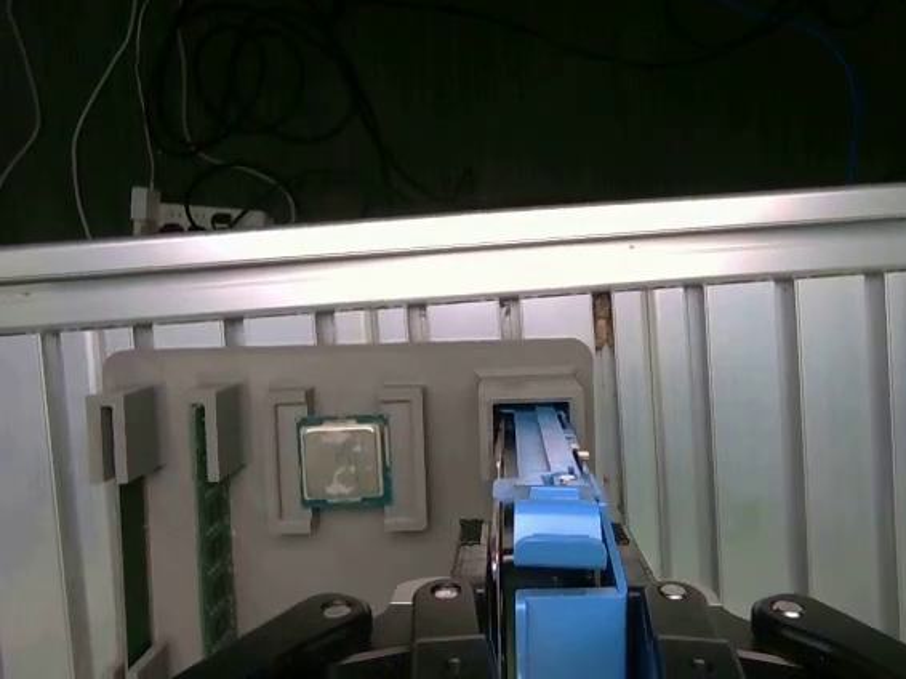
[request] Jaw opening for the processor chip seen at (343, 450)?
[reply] Probably around 0.035m.
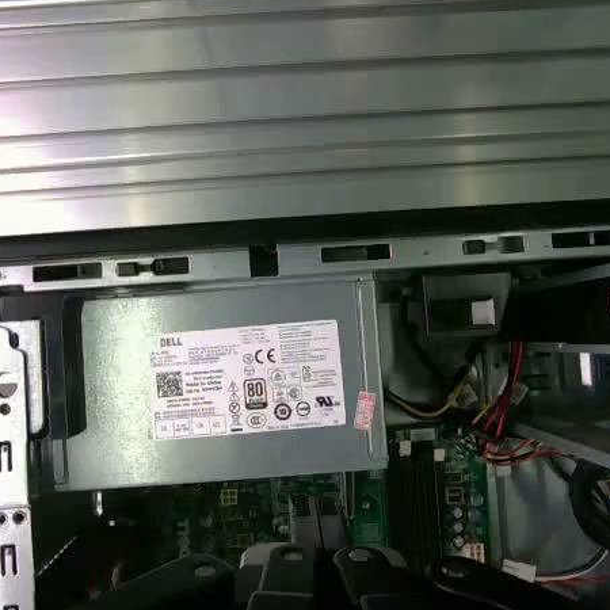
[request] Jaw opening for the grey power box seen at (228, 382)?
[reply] Probably around 0.077m.
